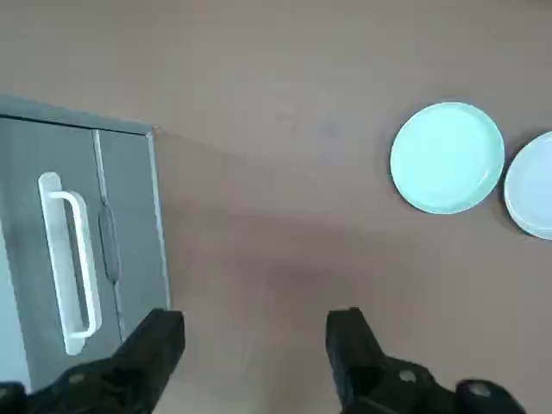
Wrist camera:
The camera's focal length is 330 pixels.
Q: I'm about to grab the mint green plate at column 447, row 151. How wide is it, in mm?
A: 185 mm
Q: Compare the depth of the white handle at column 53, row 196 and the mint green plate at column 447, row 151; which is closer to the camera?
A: the white handle
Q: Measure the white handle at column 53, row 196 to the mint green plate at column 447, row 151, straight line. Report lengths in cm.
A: 57.2 cm
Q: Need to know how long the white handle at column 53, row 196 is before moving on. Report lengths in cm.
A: 18.5 cm
